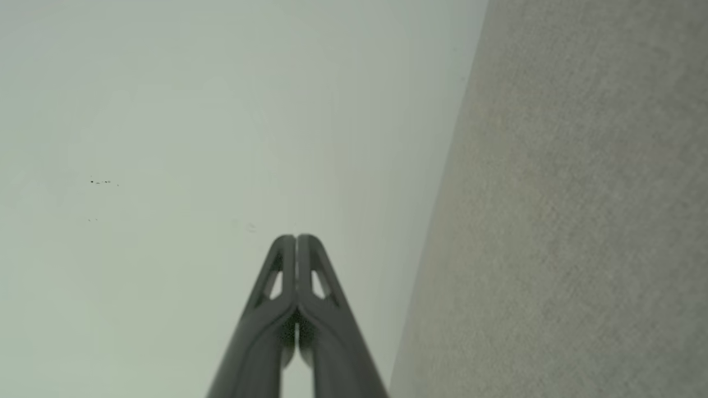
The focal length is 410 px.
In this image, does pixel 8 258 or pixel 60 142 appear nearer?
pixel 60 142

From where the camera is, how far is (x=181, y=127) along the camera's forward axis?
52.4 centimetres

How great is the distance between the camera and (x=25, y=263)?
22.35 inches

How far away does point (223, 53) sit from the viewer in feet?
1.664

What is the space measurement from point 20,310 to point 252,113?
54.9 centimetres

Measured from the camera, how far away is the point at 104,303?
0.624m

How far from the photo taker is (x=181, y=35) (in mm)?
490

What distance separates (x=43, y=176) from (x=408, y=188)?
52.8 centimetres

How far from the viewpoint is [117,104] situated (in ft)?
1.630

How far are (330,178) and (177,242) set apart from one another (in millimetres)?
260

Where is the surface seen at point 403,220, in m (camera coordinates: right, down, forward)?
(0.074, 0.032, 0.620)

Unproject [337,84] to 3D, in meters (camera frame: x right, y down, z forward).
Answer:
(-0.022, -0.150, 0.534)

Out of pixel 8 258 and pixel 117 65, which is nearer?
pixel 117 65

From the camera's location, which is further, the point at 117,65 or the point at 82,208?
the point at 82,208

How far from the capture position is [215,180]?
0.558 m

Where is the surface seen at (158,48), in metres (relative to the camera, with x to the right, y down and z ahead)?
(-0.247, -0.194, 0.487)

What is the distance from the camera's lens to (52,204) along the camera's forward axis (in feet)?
1.754

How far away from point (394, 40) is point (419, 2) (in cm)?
5.1

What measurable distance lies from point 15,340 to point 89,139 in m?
0.451

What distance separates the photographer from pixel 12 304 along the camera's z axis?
59.7cm

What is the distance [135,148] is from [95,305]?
0.309 m
